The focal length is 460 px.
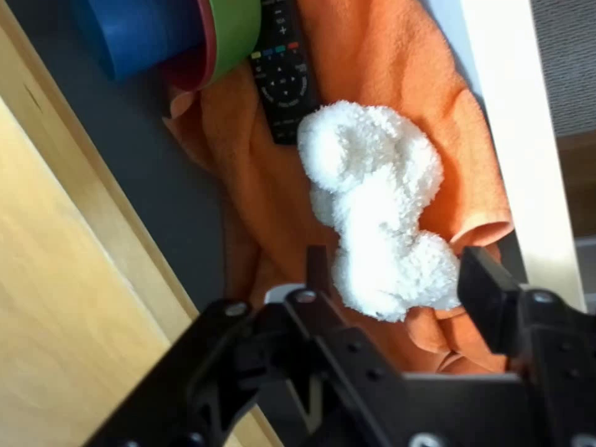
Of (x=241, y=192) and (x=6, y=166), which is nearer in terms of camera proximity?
(x=6, y=166)

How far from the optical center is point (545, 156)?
0.658ft

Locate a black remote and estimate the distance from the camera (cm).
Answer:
(284, 81), 35.9 cm

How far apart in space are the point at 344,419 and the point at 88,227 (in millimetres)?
192

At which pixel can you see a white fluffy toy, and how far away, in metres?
(374, 205), 0.324 metres

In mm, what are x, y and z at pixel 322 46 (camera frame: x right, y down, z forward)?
(19, -137, 352)

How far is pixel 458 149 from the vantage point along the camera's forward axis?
0.34m

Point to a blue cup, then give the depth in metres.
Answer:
(147, 31), 0.302 metres

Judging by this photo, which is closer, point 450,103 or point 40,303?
point 40,303

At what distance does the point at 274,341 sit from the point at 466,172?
0.26m

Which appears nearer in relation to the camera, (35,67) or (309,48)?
(35,67)

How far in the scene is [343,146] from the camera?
305 millimetres

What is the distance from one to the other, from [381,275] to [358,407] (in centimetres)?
25.3

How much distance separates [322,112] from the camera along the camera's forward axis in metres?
0.32

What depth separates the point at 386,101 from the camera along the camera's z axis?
356 mm

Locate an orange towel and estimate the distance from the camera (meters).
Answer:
(387,50), 0.342 meters

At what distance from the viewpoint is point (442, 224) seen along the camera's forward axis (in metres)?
0.35

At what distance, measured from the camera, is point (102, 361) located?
0.29 metres

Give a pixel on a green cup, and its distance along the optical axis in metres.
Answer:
[234, 38], 0.310 metres

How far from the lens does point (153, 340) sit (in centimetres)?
26.6

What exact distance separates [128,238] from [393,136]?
0.631ft

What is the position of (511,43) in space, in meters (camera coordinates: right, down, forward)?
(0.085, -0.071, 0.179)
